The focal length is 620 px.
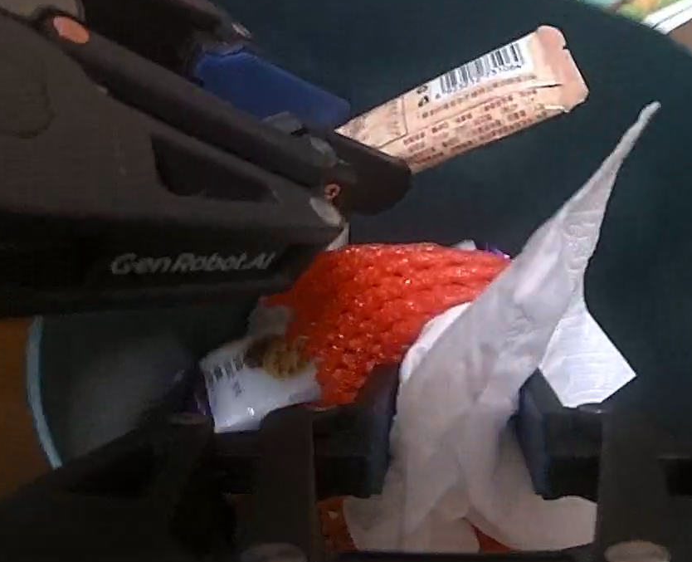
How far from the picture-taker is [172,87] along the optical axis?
0.10 meters

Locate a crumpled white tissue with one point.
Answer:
(538,320)

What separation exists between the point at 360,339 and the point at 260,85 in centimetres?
7.4

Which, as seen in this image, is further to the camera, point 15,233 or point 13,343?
point 13,343

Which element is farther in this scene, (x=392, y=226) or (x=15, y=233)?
(x=392, y=226)

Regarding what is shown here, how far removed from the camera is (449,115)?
0.17 meters

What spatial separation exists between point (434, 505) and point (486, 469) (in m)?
0.01

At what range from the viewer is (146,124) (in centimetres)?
8.8

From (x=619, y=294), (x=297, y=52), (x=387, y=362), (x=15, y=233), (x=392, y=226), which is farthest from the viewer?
(x=392, y=226)

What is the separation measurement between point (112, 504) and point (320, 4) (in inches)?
8.56

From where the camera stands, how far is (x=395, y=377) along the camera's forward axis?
12.5 cm

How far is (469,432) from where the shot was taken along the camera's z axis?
0.11 metres

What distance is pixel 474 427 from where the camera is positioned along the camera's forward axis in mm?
111

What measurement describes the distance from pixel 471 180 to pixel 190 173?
24.7 centimetres

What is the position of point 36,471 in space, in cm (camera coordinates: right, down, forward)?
(-47.4, 28.7, 81.5)

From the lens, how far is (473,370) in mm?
112

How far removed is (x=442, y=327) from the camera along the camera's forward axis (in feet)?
0.42

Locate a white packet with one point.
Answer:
(246,384)

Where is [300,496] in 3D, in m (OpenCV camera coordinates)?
(-0.006, 0.026, 0.073)
